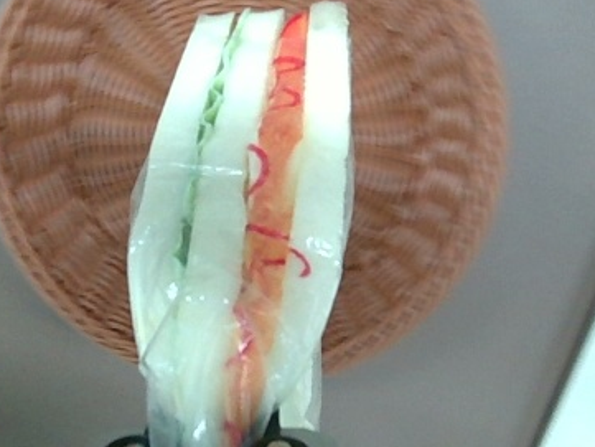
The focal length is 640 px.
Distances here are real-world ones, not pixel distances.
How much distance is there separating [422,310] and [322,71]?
0.230 meters

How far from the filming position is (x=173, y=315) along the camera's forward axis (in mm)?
135

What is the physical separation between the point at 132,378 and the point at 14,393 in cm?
8.5

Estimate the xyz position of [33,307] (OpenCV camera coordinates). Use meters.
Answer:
(-0.179, 0.057, 0.429)

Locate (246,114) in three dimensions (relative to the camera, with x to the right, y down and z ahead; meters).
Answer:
(-0.013, -0.028, 0.164)

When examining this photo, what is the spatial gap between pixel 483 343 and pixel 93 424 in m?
0.279

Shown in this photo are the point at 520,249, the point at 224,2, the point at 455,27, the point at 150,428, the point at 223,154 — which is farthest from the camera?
the point at 520,249

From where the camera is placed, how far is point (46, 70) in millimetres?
362

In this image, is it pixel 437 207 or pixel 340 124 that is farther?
pixel 437 207

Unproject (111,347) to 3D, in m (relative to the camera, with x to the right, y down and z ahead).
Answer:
(-0.112, 0.074, 0.382)

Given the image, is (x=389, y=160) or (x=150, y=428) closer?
(x=150, y=428)

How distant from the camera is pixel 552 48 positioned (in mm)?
397

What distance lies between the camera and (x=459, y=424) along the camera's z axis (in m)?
0.462

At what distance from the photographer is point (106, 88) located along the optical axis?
38.3 centimetres

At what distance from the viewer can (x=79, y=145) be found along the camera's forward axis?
39.2 cm

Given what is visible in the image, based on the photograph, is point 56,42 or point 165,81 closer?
point 56,42

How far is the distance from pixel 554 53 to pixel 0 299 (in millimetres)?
394

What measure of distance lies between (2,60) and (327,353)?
246 millimetres

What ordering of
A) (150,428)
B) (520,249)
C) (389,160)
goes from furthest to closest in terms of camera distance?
(520,249), (389,160), (150,428)

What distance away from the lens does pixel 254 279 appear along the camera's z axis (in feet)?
0.459

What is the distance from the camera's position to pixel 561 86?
40.3 cm

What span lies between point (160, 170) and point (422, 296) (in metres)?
0.252

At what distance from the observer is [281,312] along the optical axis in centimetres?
13.8
